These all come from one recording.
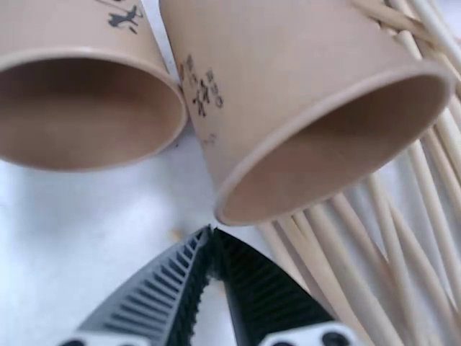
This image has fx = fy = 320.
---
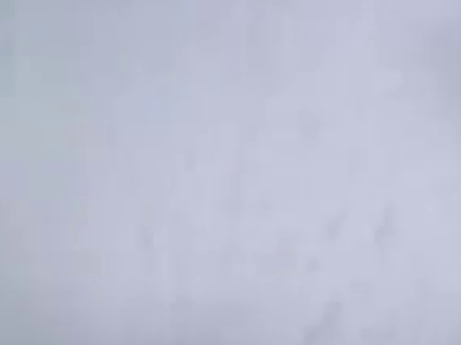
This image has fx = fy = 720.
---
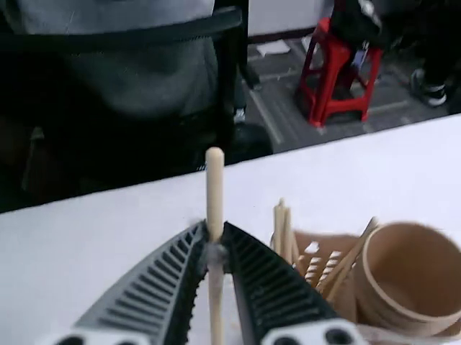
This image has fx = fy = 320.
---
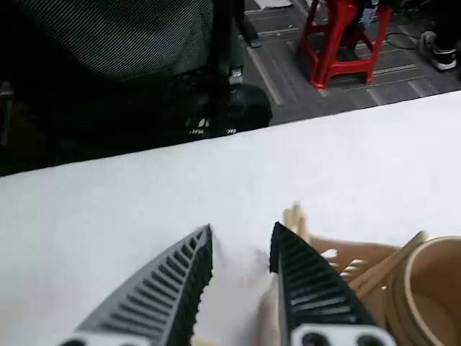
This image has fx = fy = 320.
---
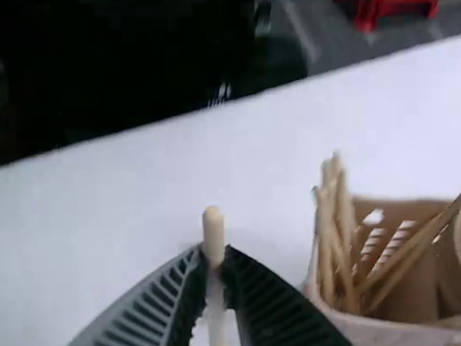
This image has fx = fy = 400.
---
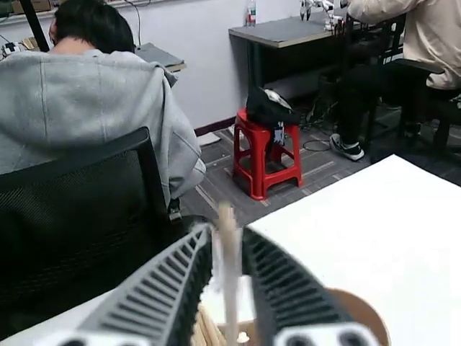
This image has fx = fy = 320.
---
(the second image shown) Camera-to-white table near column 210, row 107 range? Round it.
Around 13 inches.

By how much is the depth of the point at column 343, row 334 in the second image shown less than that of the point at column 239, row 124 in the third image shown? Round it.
23 inches.

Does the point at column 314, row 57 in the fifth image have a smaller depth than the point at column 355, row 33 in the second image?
No.

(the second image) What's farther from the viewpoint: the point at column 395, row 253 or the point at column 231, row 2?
The point at column 231, row 2.

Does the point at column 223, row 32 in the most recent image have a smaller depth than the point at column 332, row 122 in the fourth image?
No.

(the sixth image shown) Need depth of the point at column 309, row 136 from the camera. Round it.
Around 89 inches.

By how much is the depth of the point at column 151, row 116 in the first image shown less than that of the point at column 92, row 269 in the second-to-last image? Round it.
10 inches.

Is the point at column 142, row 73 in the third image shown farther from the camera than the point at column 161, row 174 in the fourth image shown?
Yes.

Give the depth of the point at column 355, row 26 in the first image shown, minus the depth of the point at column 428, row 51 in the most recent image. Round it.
-55 inches.

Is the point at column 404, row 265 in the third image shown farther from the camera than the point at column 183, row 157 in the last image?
No.

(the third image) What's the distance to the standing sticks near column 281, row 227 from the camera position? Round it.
Around 11 inches.

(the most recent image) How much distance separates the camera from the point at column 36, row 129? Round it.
Around 24 inches.

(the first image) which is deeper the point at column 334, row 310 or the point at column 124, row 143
The point at column 124, row 143.

